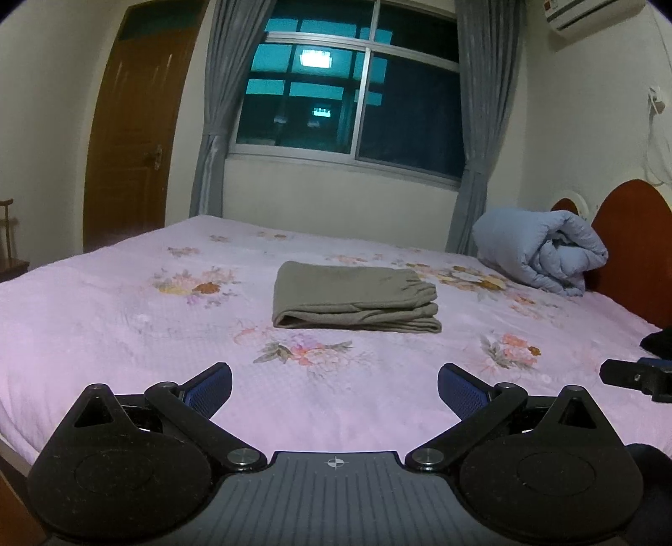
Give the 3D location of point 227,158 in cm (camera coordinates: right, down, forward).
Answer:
(-69.7, -85.1, 180.6)

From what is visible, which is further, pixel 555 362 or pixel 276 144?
pixel 276 144

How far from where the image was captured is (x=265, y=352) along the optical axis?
0.37 meters

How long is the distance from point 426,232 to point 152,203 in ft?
6.09

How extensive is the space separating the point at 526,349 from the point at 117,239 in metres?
2.43

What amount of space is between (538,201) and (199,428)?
7.080ft

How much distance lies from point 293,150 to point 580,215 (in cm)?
171.5

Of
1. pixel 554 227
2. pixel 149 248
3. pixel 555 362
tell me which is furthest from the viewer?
pixel 554 227

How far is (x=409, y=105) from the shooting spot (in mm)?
1801

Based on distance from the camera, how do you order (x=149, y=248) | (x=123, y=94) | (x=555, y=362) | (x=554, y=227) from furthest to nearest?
1. (x=123, y=94)
2. (x=554, y=227)
3. (x=149, y=248)
4. (x=555, y=362)

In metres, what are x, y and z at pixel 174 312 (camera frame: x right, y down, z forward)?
(-0.254, 0.033, 0.447)

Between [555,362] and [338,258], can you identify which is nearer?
[555,362]

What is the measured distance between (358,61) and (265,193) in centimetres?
111.7

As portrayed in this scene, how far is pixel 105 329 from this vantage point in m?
0.35

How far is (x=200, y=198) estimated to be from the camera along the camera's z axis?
1694 mm

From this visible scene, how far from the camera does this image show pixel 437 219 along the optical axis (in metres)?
1.96

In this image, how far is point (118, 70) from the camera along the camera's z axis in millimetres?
1488

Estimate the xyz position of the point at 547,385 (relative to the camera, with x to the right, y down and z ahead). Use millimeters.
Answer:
(311, 138, 373)

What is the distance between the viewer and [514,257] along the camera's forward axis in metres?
1.06

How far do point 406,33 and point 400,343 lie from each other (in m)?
2.25

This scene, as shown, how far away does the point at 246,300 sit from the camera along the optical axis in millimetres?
552

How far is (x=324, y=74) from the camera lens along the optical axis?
68.08 inches

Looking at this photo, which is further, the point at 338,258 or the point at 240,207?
the point at 240,207
